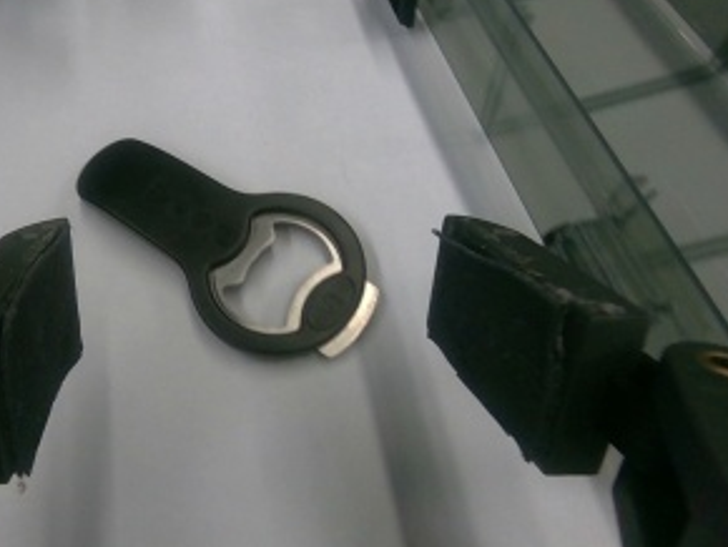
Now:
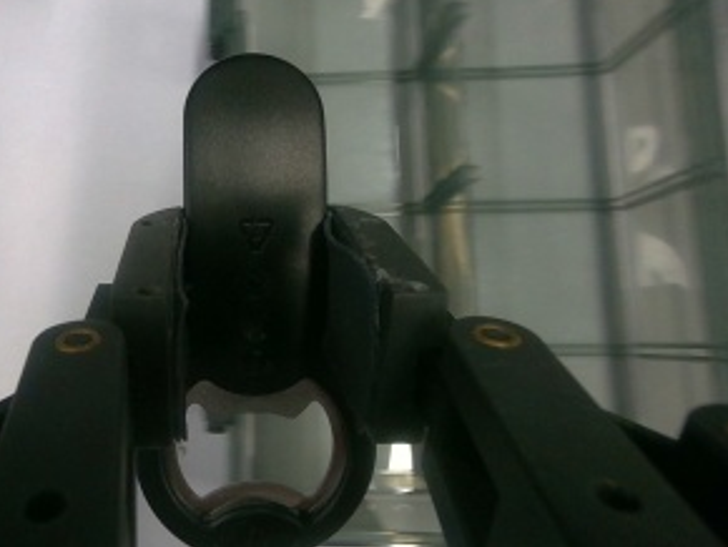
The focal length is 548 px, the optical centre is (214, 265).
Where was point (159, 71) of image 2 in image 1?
[320, 43]
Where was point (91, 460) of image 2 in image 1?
on the gripper
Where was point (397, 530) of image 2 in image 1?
out of view
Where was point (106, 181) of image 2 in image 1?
[296, 152]
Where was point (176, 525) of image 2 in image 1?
on the gripper
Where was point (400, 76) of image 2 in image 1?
out of view
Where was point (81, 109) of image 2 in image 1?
[244, 96]
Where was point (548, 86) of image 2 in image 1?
out of view
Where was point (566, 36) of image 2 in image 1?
out of view
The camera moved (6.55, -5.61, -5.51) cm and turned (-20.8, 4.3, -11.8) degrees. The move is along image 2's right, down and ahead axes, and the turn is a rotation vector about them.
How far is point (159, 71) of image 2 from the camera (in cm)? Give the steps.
Same point in image 1: (320, 43)
Lens distortion: small
Without the rotation = (320, 43) rotated by (20.8, -4.3, 11.8) degrees = (375, -202)
Disparity in y = -202 − 71 = -273 px
Pixels from centre = -202 − 265 = -467 px
Depth = (focal length × move down − pixels from centre × move ahead) ÷ disparity = (548 × (-5.61) − (-467) × (-5.51)) ÷ (-273) = (-3074.28 − 2573.17) ÷ (-273) = -5647.45 ÷ (-273) = 20.7 cm
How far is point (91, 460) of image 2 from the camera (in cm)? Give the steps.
Same point in image 1: it moves with the camera, so can't triangulate
Depth ≈ 5.2 cm
